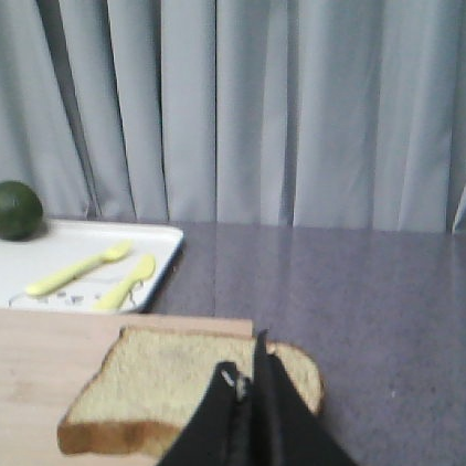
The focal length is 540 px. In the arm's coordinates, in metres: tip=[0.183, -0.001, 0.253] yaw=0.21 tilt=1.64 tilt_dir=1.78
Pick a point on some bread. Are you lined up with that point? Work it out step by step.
Bread: pixel (148, 387)
Where the gripper would land, going straight down: below the picture
Offset right in the picture ≈ -0.060 m
Offset up in the picture ≈ 0.188 m
Picture right, in the arm's axes = (cos(yaw), sin(yaw)) = (cos(0.21), sin(0.21)) = (0.978, 0.208)
Picture up, in the arm's axes = (-sin(yaw), cos(yaw)) = (-0.208, 0.978)
Move = offset right × picture right + offset up × picture up = -0.060 × (0.978, 0.208) + 0.188 × (-0.208, 0.978) = (-0.098, 0.171) m
Target = tip + move = (0.183, -0.001) + (-0.098, 0.171) = (0.085, 0.170) m
Distance to move = √((-0.098)² + 0.171²) = 0.197 m
Lined up (within 0.02 m)? 0.197 ≥ 0.02, so no
